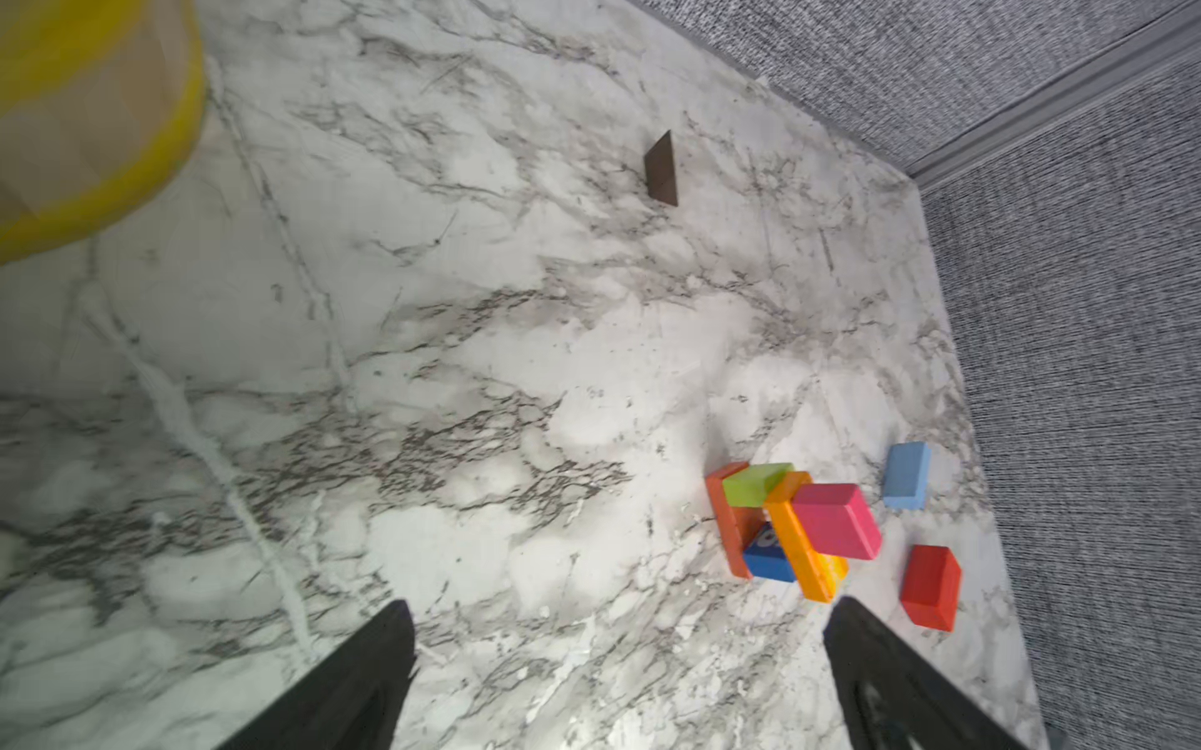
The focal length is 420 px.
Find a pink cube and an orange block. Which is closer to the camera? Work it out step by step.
Pink cube: at (832, 509), depth: about 19.6 cm
Orange block: at (819, 569), depth: about 21.7 cm
Depths: 19.6 < 21.7
Closer: pink cube
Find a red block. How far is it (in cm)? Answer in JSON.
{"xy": [932, 574], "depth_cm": 36.5}
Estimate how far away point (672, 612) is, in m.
0.232
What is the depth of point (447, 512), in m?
0.178
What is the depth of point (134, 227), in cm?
14.1
